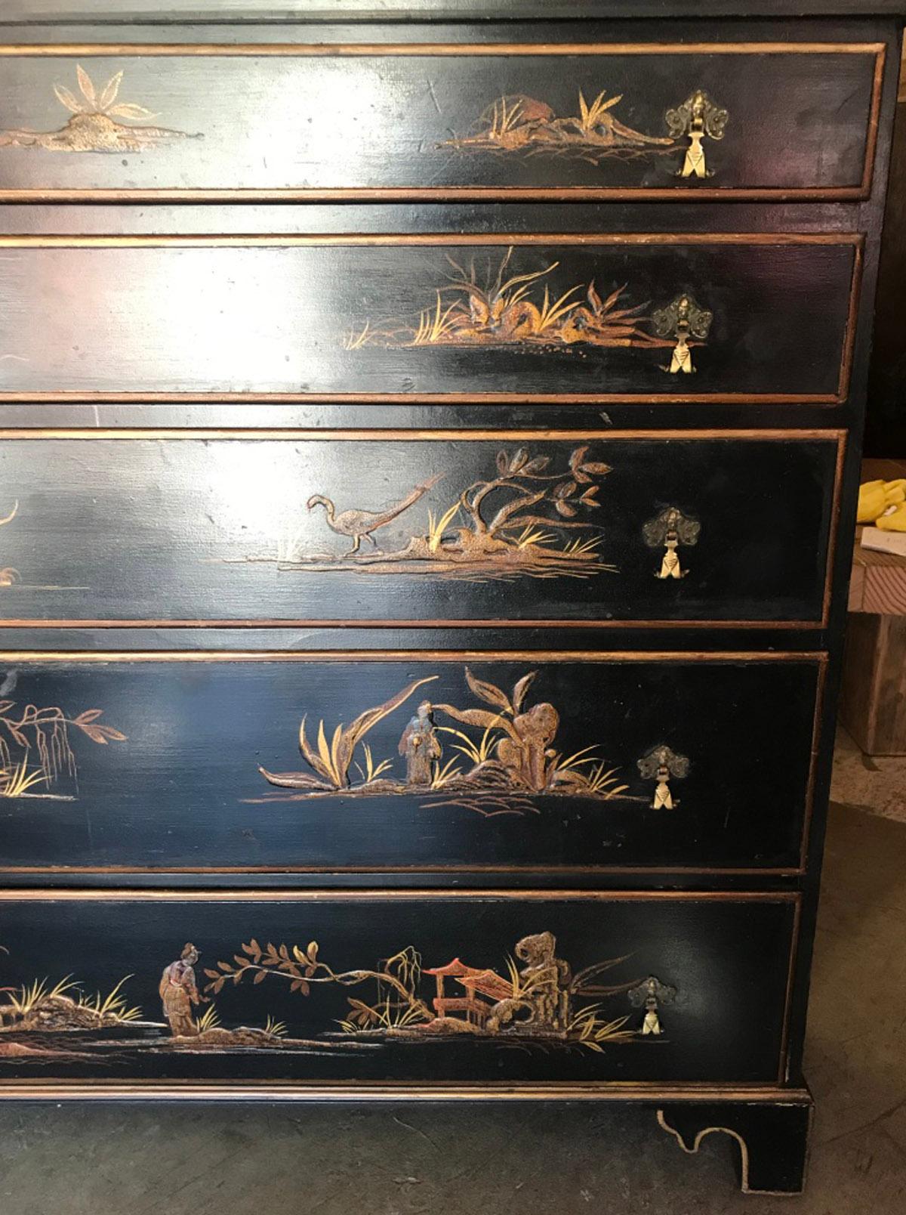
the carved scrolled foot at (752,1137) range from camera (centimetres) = 141
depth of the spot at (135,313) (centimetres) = 120
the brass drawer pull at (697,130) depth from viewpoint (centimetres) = 114
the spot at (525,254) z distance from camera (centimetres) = 118
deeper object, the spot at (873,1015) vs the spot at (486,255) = spot at (873,1015)
